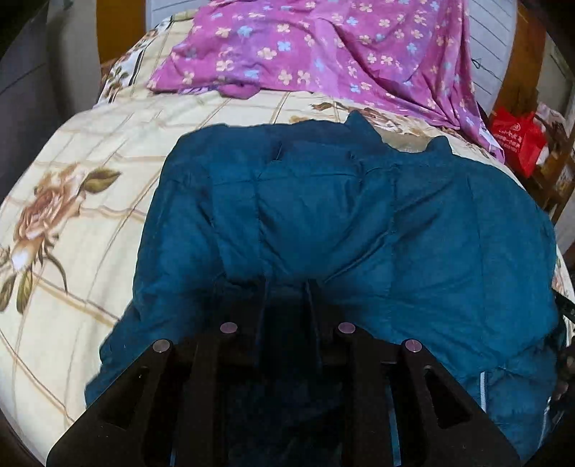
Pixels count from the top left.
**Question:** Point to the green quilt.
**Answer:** not visible

**Question:** i need the depth for point (155, 253)
Give it in millimeters.
**Answer:** approx. 108 mm

**Question:** Point (201, 213) — depth? Give it in millimeters.
**Answer:** approx. 120 mm

**Question:** Is a blue jacket visible? True or false?
**Answer:** true

